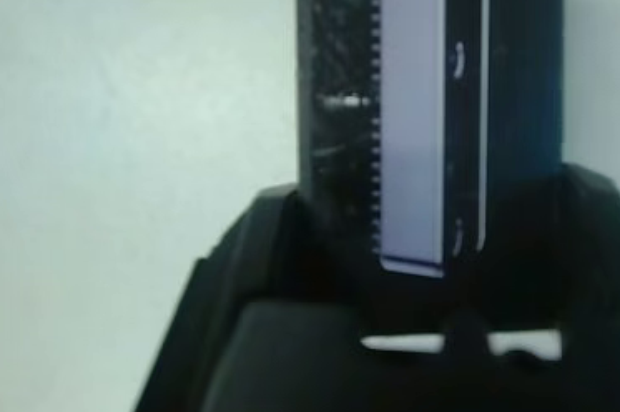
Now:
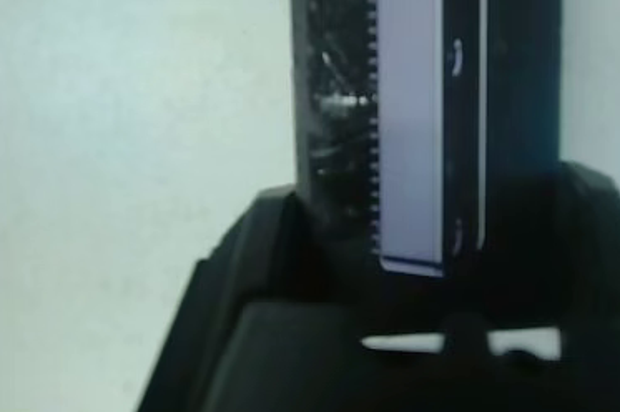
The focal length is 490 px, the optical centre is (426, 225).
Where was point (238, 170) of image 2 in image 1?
hidden
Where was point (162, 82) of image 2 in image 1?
[280, 99]
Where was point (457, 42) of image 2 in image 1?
moved
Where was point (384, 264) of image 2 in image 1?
moved
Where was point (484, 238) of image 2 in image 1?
moved
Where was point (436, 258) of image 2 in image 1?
moved
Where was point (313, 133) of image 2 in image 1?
moved
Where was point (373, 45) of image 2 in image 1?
moved
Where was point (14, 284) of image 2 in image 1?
[157, 251]
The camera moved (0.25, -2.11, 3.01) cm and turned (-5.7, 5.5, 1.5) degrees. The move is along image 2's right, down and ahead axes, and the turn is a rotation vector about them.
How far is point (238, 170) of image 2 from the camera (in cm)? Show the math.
Match in image 1: hidden, so can't triangulate
Depth ≈ 13.7 cm
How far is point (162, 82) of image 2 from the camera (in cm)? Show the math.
Match in image 1: (280, 99)
Lens distortion: small
Corrected for the turn = (280, 99) rotated by (5.7, -5.5, -1.5) degrees = (217, 45)
Shift in x = 217 − 162 = 55 px
Pixels from centre = 217 − 426 = -209 px
Depth = (focal length × move right − pixels from centre × move ahead) / shift = (490 × 0.25 − (-209) × 3.01) / 55 = (122.5 − (-629.09)) / 55 = 751.59 / 55 = 13.7 cm
